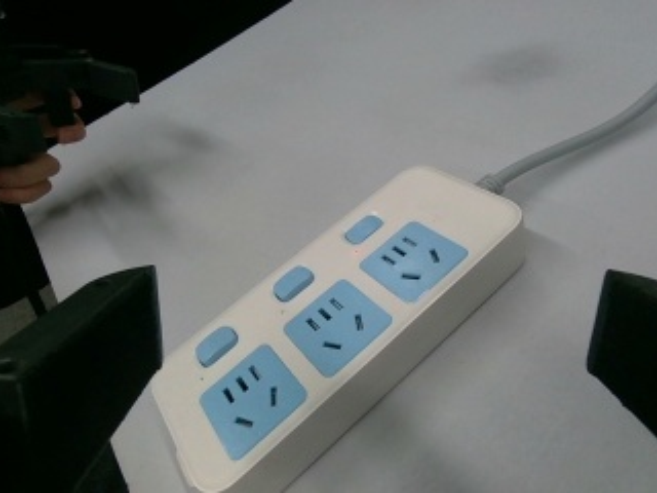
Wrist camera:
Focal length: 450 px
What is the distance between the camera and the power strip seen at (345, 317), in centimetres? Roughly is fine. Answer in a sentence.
Looking through the camera, the power strip seen at (345, 317) is about 18 cm away.

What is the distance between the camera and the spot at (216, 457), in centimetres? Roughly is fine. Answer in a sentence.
Looking through the camera, the spot at (216, 457) is about 16 cm away.

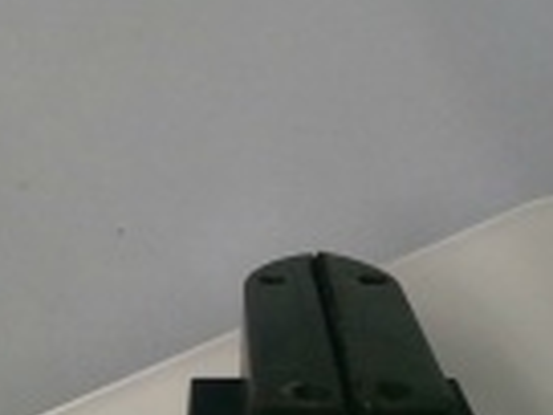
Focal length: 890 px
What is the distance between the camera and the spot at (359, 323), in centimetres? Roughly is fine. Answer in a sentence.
Looking through the camera, the spot at (359, 323) is about 9 cm away.

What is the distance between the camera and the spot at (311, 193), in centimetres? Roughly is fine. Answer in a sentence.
Looking through the camera, the spot at (311, 193) is about 16 cm away.

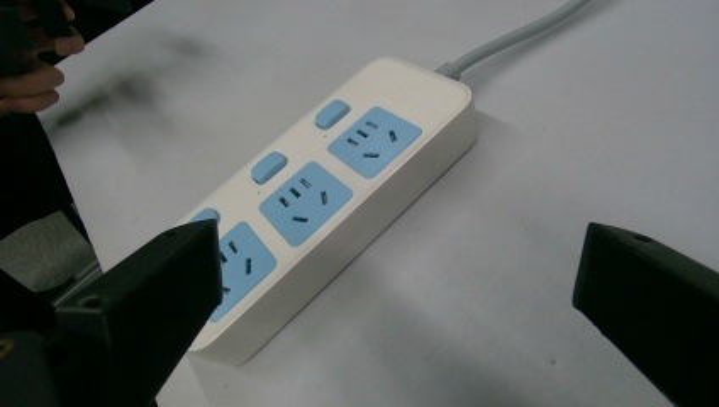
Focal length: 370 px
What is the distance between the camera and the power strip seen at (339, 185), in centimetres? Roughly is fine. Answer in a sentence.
Looking through the camera, the power strip seen at (339, 185) is about 16 cm away.

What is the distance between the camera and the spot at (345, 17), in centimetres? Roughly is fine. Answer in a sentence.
Looking through the camera, the spot at (345, 17) is about 30 cm away.

